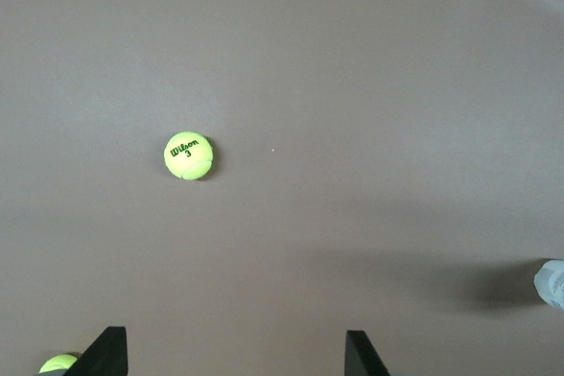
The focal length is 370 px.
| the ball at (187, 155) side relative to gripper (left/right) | left |
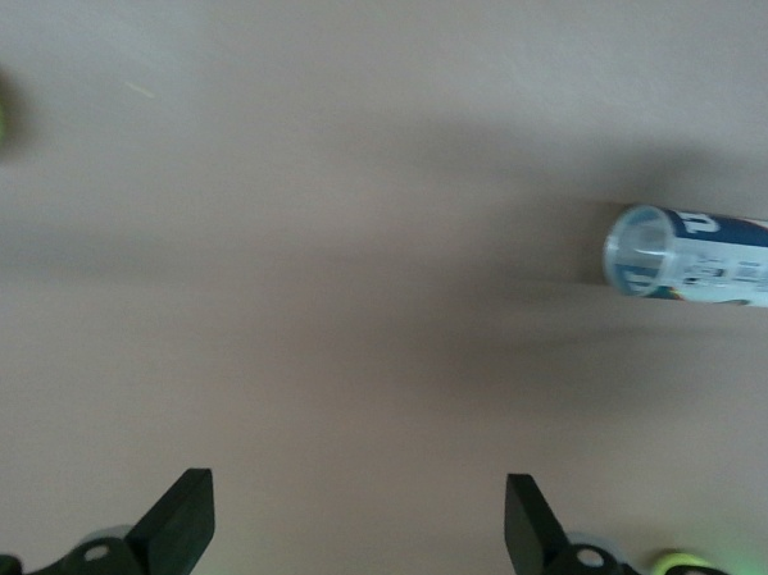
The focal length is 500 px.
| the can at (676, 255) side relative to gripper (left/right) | right |
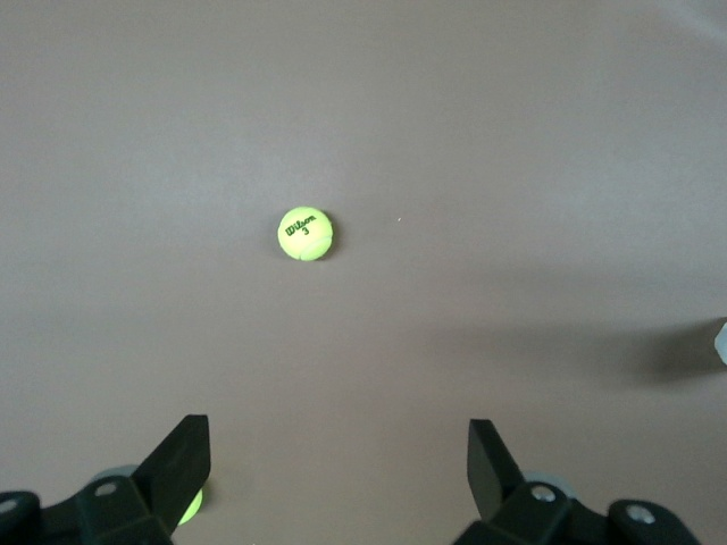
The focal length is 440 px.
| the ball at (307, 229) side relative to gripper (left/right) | left |
